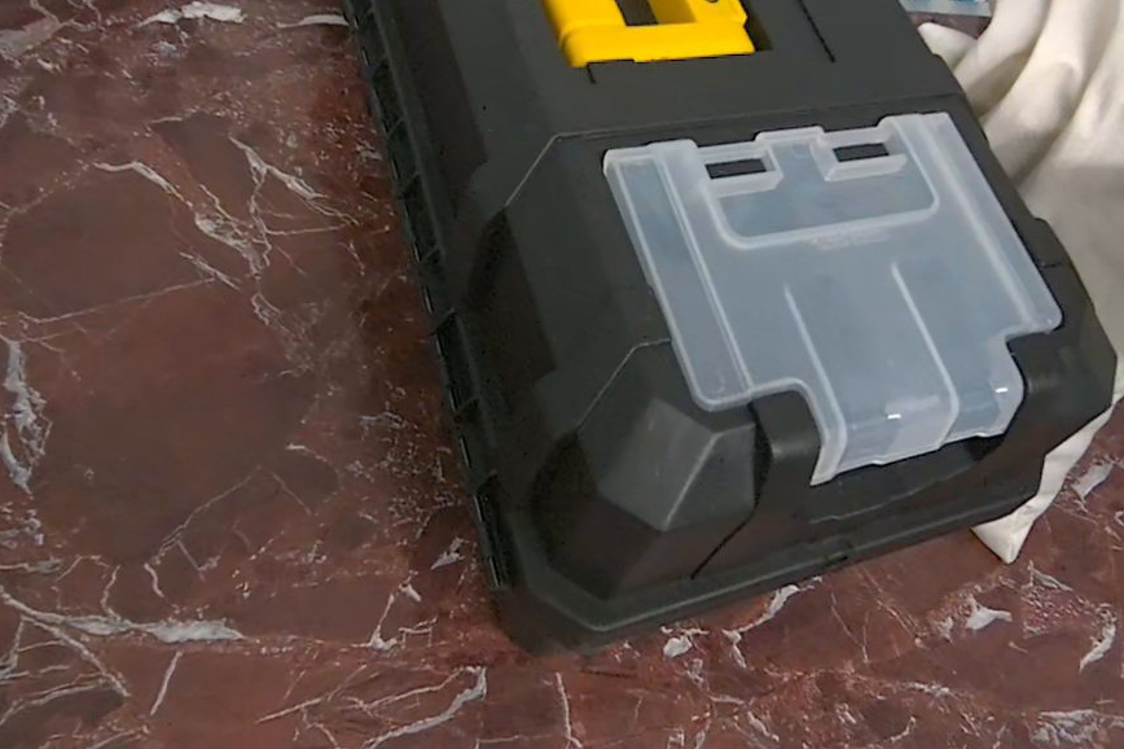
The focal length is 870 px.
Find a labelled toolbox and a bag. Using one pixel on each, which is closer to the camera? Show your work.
Labelled toolbox: at (773, 345), depth ≈ 24.1 cm
Bag: at (1118, 75), depth ≈ 29.8 cm
Comparison: 24.1 < 29.8
Closer: labelled toolbox
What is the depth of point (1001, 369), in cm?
25.5
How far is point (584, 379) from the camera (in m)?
0.24
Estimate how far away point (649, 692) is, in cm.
36.8
